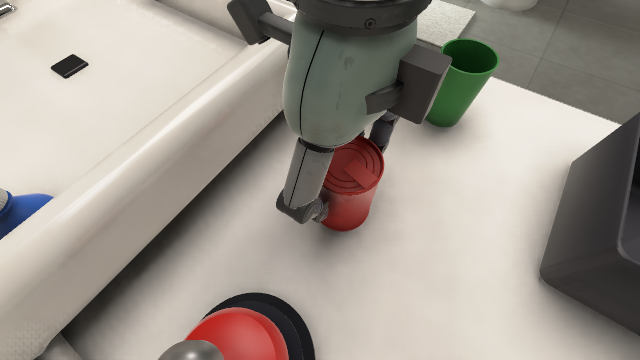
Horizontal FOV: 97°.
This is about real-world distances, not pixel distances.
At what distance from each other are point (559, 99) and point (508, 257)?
6.082 ft

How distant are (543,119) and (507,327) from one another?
24.4 centimetres

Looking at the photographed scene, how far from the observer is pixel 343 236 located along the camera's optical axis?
0.267m

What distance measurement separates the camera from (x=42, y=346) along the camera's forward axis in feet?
0.648

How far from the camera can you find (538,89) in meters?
1.632

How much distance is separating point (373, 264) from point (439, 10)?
232.1 centimetres

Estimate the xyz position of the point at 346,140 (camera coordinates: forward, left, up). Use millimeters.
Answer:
(142, -13, 20)

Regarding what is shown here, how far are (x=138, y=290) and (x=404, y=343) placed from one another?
8.97 inches

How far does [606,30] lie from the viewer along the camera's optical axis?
1.891 meters

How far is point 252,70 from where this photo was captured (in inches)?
9.66

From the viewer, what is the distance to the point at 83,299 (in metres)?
0.205

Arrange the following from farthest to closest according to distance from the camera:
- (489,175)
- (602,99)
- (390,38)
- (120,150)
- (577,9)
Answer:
(577,9)
(602,99)
(489,175)
(120,150)
(390,38)

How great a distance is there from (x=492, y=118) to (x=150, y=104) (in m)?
0.380

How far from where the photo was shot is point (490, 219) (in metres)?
0.272

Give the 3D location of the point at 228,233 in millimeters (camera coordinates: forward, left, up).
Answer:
(271, 87, -51)

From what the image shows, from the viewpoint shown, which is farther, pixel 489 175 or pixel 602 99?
pixel 602 99

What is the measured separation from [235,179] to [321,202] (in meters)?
0.133

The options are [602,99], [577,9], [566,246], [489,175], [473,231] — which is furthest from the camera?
[577,9]

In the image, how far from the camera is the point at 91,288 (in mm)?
206

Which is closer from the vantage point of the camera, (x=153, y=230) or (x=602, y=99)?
(x=153, y=230)

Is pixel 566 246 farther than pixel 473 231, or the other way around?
pixel 473 231

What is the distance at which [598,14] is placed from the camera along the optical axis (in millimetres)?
1983

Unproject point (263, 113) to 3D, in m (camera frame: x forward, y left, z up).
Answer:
(0.278, 0.056, 0.065)
